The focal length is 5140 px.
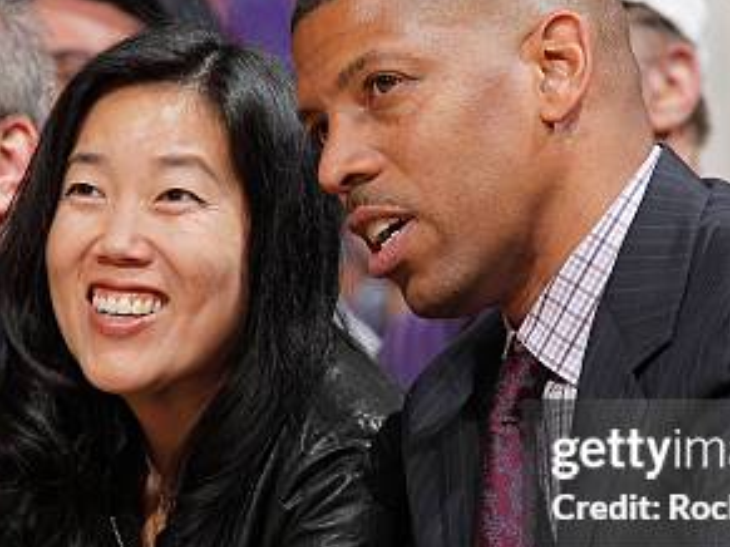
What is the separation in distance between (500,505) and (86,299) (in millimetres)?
621

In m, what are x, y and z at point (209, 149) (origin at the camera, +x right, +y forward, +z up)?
(-0.15, 4.95, 0.12)

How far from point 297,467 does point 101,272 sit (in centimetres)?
27

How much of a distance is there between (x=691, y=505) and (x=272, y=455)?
80 centimetres

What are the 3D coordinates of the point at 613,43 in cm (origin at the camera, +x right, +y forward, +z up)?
(22, 465, 21)

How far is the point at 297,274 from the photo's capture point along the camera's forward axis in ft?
16.4

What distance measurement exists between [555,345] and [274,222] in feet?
1.73

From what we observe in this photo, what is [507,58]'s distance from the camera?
454 centimetres

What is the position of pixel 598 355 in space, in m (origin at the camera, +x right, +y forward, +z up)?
(0.20, 4.39, -0.07)

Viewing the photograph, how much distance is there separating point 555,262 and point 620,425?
0.27 meters

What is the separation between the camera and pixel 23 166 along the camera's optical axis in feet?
19.9

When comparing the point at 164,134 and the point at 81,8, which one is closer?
the point at 164,134

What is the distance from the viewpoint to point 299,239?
4989 millimetres

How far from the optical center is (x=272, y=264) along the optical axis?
16.3 ft

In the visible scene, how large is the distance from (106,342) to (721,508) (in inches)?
38.1

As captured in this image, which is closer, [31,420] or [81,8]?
[31,420]

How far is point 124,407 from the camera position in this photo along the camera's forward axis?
5184mm

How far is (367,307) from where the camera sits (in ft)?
24.0

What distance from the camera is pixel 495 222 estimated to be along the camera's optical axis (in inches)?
178

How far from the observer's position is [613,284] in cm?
443

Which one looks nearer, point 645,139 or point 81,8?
point 645,139
